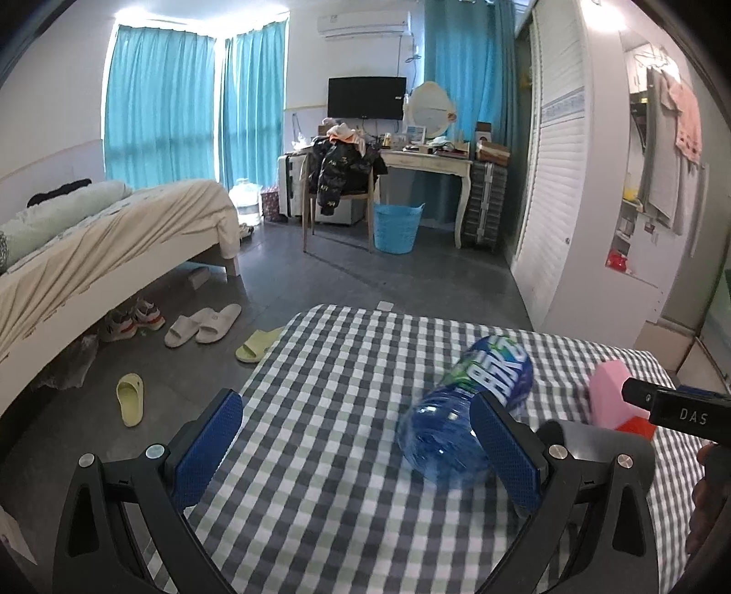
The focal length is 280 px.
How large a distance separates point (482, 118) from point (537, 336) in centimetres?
242.7

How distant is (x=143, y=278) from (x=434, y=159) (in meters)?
1.993

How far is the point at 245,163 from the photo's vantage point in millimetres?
2865

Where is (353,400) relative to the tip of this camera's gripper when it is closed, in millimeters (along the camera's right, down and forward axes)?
(-1, 39, 101)

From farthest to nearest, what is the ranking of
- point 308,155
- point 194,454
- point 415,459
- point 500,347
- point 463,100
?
1. point 463,100
2. point 308,155
3. point 500,347
4. point 415,459
5. point 194,454

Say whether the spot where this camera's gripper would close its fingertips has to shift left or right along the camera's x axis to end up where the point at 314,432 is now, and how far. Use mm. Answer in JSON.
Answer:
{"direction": "left", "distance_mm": 31}

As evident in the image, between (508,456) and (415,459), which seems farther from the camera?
(415,459)

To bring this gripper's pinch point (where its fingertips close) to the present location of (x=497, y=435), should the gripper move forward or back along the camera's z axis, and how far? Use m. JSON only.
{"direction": "back", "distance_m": 0.048}

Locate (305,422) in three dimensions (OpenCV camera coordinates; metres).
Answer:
(-0.039, 0.086, 0.209)

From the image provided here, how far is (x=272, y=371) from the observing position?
0.833 feet

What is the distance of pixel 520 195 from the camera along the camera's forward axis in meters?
1.773

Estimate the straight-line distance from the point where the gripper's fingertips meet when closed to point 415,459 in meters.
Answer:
0.084

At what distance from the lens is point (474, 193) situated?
1.860 m

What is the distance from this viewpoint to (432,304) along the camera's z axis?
4.544ft

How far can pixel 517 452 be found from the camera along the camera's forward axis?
6.7cm

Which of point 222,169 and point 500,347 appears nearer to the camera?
point 500,347

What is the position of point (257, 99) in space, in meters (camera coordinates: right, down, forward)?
(-1.104, -2.435, 2.380)

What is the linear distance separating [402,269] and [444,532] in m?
1.657

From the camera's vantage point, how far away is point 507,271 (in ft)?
5.912

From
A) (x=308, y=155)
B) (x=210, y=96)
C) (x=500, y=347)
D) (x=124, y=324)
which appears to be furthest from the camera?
(x=210, y=96)

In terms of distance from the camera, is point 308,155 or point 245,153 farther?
point 245,153

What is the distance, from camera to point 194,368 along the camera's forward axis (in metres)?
0.928

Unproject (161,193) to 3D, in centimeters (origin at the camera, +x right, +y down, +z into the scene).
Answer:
(-92.8, -57.7, 102.1)

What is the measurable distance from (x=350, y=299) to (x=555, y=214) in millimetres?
1113

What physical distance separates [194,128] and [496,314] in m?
3.455

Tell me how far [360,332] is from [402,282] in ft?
4.306

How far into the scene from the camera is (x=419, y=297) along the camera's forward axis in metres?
1.439
